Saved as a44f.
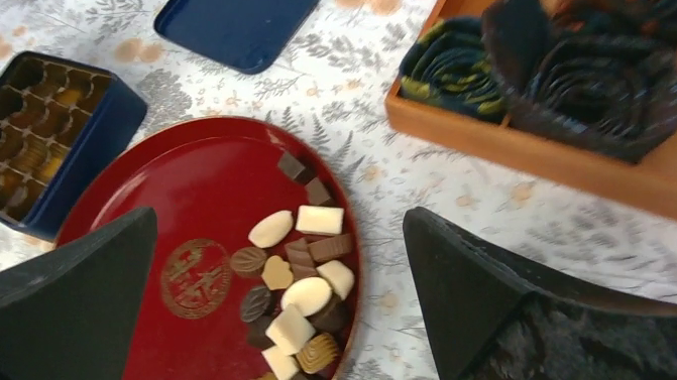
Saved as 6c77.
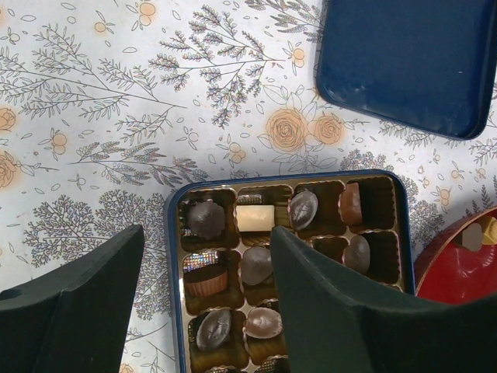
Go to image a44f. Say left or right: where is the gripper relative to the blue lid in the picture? Right.
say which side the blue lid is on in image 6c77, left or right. Right.
